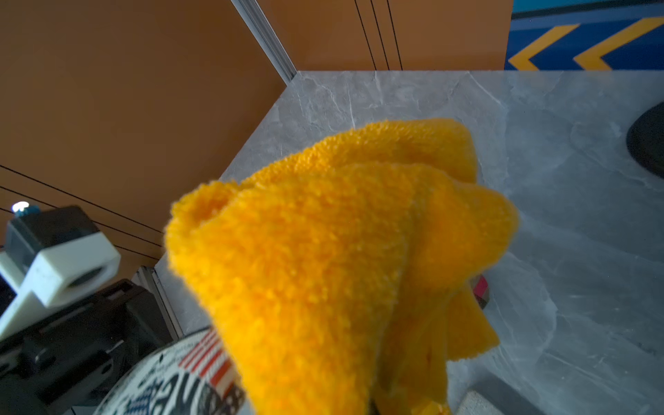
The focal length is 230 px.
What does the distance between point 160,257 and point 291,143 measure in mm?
518

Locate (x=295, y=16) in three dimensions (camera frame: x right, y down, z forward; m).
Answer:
(-0.078, -0.458, 0.613)

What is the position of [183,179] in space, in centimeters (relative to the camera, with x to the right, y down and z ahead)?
(-41.6, -6.4, 68.3)

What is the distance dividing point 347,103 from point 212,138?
1.365ft

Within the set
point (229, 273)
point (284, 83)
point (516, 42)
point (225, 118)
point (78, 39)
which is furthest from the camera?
point (284, 83)

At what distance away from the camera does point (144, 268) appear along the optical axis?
0.672 meters

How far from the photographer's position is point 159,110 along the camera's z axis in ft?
1.956

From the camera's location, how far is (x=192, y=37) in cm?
59.6

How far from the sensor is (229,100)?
70.4 cm

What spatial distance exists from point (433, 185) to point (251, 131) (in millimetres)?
799

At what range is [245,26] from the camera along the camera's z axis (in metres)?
0.674

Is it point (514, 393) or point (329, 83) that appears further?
point (329, 83)

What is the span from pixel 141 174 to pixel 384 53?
67.6cm

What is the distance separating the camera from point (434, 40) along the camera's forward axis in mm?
459

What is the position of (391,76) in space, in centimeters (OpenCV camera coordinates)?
(15.5, -27.5, 54.3)

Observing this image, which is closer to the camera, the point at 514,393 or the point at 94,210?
the point at 514,393

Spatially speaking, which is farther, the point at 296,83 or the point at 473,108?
the point at 296,83

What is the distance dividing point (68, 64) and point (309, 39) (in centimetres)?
53.5

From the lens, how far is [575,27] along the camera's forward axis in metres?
0.332

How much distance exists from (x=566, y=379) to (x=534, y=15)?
44.3 cm

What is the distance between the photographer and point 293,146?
1.970 feet

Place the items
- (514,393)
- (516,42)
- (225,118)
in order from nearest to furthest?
(514,393) → (516,42) → (225,118)

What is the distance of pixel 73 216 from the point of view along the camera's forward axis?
0.144 metres
